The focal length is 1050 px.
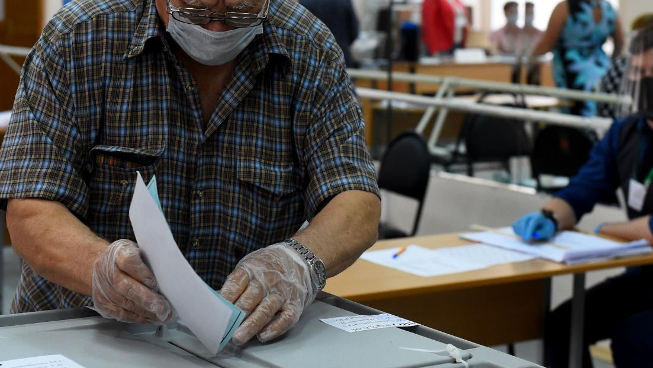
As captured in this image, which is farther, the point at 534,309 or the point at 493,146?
the point at 493,146

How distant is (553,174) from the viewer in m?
4.58

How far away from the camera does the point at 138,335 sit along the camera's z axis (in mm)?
1397

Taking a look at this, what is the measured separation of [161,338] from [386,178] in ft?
10.3

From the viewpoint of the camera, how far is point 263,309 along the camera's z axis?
4.40 feet

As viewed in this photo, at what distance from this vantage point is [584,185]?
10.7 feet

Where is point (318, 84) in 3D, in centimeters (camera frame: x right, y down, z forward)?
(-1, -15, 162)

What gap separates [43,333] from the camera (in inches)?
54.1

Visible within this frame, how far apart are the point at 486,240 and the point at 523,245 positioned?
0.12 metres

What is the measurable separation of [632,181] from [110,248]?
2205 millimetres

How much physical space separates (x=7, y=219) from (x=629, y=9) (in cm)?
361

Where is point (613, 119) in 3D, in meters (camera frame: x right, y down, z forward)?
(1.23, -0.28, 4.46)

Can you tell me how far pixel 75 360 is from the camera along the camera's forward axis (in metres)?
1.25

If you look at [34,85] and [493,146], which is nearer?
[34,85]

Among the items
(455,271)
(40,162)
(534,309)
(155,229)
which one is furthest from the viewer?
(534,309)

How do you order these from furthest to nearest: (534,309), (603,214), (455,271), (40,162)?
(603,214) > (534,309) > (455,271) > (40,162)

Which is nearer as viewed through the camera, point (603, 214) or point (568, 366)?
point (568, 366)

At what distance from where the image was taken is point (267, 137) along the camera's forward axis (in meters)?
1.61

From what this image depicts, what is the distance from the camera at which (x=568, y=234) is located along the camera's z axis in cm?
318

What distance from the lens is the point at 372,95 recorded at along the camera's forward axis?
547 centimetres

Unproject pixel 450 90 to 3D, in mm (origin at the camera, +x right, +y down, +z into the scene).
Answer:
(633, -476, 5305)

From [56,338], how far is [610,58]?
376 cm

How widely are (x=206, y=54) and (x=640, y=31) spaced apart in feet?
6.63
